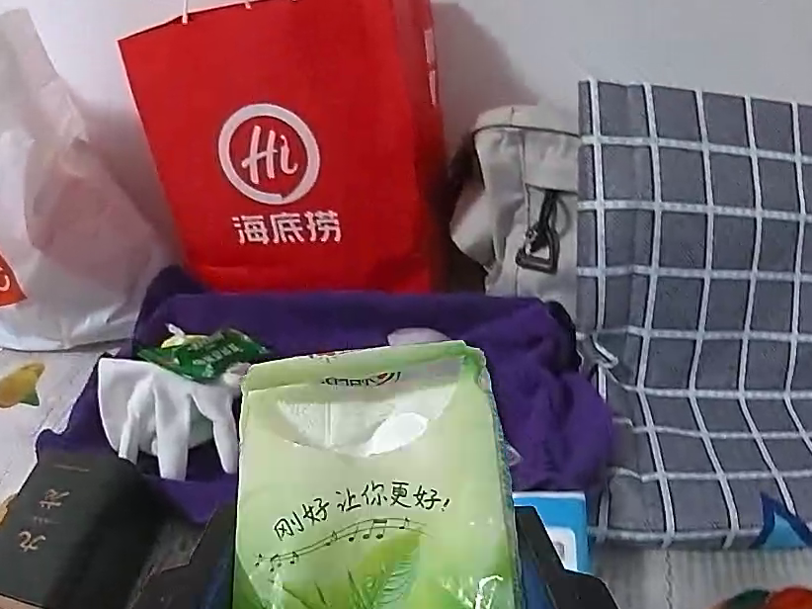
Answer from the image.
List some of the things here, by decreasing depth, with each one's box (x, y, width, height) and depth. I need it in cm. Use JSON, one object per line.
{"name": "beige backpack", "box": [451, 106, 128, 209], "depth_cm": 46.1}
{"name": "green snack packet", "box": [138, 328, 131, 55], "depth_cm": 41.8}
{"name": "white glove", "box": [97, 357, 142, 122], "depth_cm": 38.8}
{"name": "purple cloth", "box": [37, 268, 575, 254], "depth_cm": 35.7}

